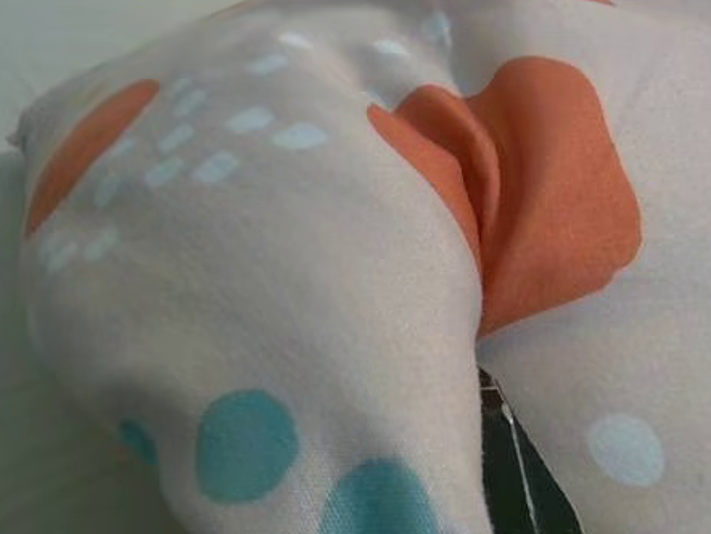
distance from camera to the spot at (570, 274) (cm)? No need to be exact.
It's about 10 cm away.
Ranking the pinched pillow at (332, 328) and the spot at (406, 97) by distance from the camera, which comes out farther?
It's the spot at (406, 97).
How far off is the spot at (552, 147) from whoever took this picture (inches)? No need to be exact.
4 in.
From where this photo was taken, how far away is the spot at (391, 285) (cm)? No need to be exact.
Around 8 cm.
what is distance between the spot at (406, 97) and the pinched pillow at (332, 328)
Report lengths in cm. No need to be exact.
My estimate is 7 cm.
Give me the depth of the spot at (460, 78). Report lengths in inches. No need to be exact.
5 in or so.
